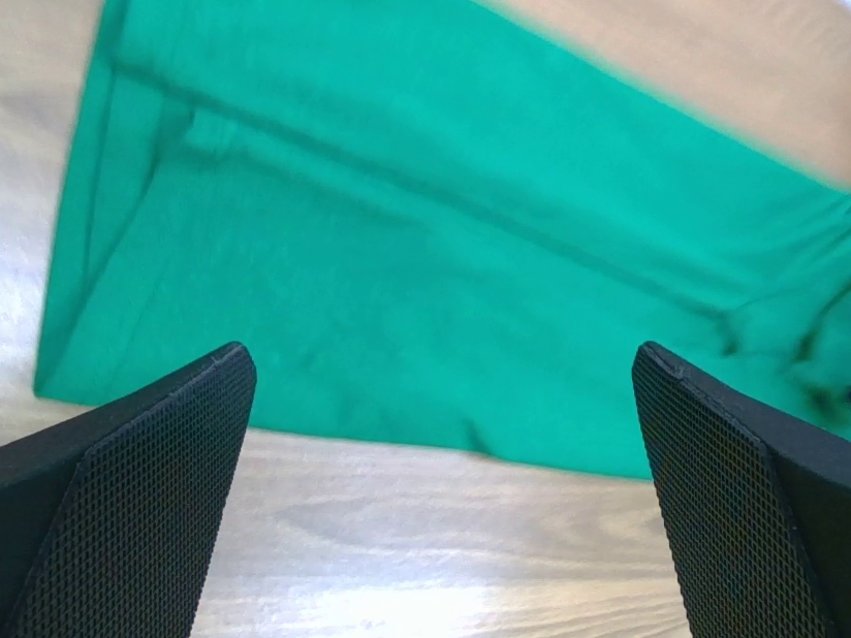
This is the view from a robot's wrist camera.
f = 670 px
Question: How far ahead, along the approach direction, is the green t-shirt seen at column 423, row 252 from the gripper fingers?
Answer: Estimated 0.141 metres.

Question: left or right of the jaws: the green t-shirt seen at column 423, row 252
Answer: Left.

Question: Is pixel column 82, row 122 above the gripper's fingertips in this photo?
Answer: Yes.

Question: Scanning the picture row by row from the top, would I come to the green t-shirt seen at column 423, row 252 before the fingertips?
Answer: Yes.

